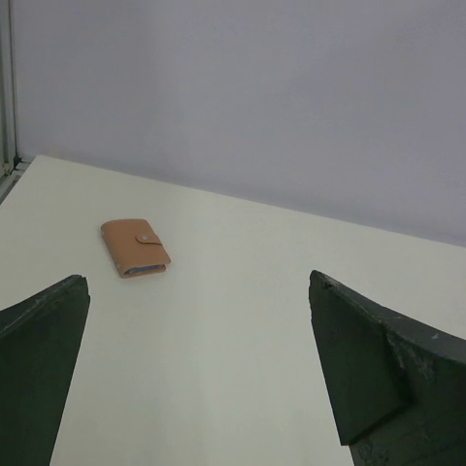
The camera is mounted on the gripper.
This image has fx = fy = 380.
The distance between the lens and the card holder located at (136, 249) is 560 mm.
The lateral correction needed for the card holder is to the left.
